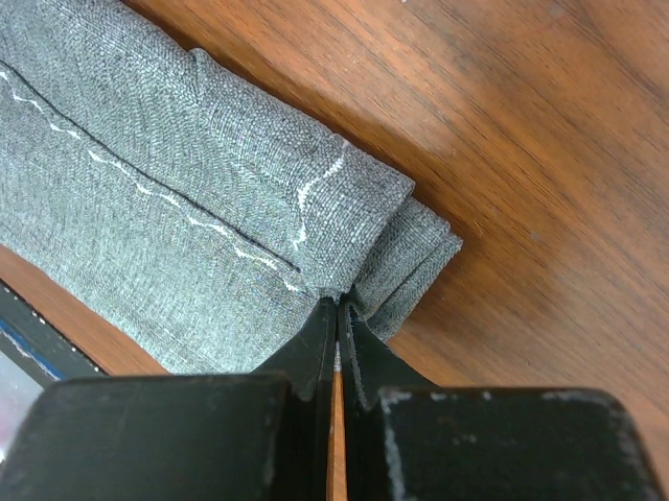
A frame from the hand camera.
Give me the range from the camera to the spot at <119, 283>.
A. 7.9in
B. 16.7in

A

So how far away from us is the spot at <318, 133> in this picture?
A. 14.5in
B. 2.7in
C. 8.3in
D. 4.7in

D

Length of the straight line joining the spot at <596, 157> and the spot at <27, 122>?
A. 4.6in
B. 8.0in
C. 2.7in
D. 1.5in

B

In this picture, how far from the camera is the spot at <346, 214>?
A. 4.6in
B. 2.6in

A

Camera distance of the spot at <596, 157>?
A. 1.1in
B. 3.9in
C. 7.2in
D. 2.1in

B

Is the spot at <471, 153> in excess of 3in from the lens?
A. No
B. Yes

B

What is the depth value of the spot at <27, 122>?
A. 4.3in
B. 2.9in
C. 6.5in

C

Checking: how far is the spot at <87, 175> from my camera right now?
A. 9.3in
B. 6.6in

B

